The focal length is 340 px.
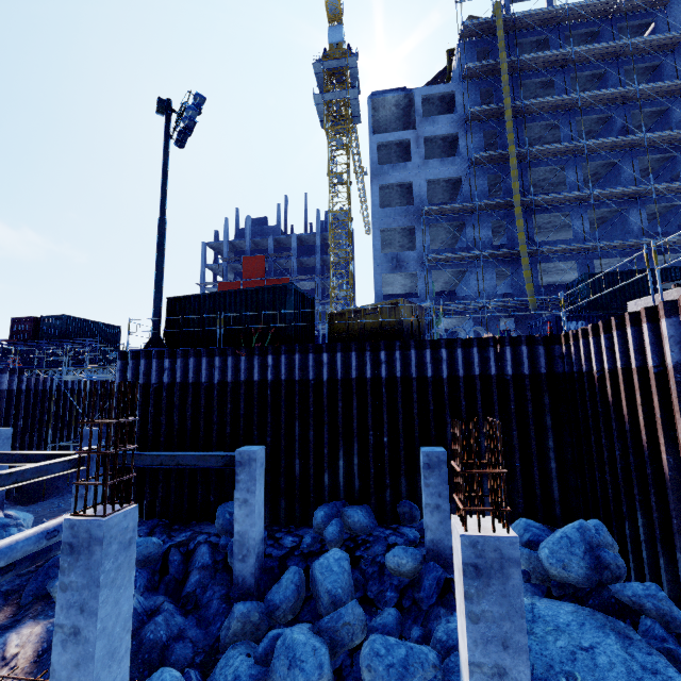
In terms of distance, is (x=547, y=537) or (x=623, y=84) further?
(x=623, y=84)

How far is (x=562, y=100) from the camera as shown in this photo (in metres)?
26.7

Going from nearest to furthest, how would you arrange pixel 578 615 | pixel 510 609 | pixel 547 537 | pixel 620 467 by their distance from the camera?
pixel 510 609, pixel 578 615, pixel 547 537, pixel 620 467

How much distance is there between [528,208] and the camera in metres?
27.2

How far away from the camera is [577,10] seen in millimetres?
27562

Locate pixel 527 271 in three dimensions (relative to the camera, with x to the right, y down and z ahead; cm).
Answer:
(1299, -477, 2369)

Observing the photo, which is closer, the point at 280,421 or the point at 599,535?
the point at 599,535

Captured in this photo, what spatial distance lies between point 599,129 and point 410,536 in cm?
3735

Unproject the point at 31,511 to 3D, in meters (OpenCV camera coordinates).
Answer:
(-16.17, 8.93, 17.81)

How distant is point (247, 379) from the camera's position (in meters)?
12.2

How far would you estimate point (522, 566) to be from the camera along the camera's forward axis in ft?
24.6

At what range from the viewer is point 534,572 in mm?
7297

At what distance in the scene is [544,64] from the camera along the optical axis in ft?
91.5

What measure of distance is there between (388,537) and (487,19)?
3840 centimetres

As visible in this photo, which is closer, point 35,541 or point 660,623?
point 660,623

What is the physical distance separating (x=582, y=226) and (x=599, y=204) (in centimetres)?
213

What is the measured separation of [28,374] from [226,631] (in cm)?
2220

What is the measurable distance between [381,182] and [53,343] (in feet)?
98.3

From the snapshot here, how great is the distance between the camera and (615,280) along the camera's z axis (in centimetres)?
2072

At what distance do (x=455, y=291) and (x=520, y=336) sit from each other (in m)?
25.1

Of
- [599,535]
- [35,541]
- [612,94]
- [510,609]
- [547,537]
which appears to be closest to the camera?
[510,609]

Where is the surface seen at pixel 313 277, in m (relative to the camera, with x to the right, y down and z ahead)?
(-4.27, -9.97, 53.59)

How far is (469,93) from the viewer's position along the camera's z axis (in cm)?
2922
